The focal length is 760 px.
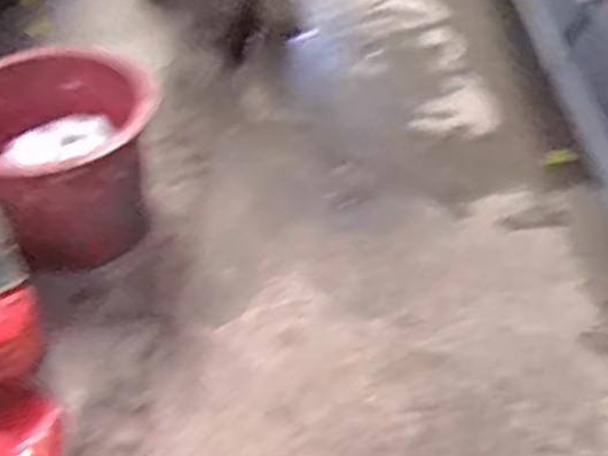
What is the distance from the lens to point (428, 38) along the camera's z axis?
1.84 metres

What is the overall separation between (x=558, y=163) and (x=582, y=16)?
43.6cm

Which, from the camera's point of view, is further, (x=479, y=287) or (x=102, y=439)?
(x=479, y=287)

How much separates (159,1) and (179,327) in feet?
2.63

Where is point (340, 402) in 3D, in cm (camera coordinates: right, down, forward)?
(5.0, 24.0, 103.8)

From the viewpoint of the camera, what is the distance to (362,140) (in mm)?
1510

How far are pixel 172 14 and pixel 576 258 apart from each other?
932 mm

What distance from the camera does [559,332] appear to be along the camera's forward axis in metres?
1.15

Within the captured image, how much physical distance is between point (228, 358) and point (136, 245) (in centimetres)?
22.5

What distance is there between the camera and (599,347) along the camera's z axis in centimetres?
113.3

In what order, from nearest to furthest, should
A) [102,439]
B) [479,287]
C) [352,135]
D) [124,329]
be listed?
[102,439] → [124,329] → [479,287] → [352,135]

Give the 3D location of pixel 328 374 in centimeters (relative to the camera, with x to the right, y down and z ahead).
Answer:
(3.4, 20.8, 107.6)

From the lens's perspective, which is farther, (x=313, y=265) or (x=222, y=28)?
(x=222, y=28)

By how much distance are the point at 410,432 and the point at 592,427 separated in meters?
0.25

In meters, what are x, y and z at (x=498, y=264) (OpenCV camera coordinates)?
(0.324, 0.060, 1.266)

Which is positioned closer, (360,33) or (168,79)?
(168,79)

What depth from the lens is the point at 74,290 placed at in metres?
1.08

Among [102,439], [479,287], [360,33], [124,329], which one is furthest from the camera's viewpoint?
[360,33]

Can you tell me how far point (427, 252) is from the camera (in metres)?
1.27

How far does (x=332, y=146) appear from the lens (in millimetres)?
1455

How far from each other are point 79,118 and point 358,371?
56.3 centimetres

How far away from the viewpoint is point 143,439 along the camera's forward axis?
957 millimetres

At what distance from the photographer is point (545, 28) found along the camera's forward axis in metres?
1.21
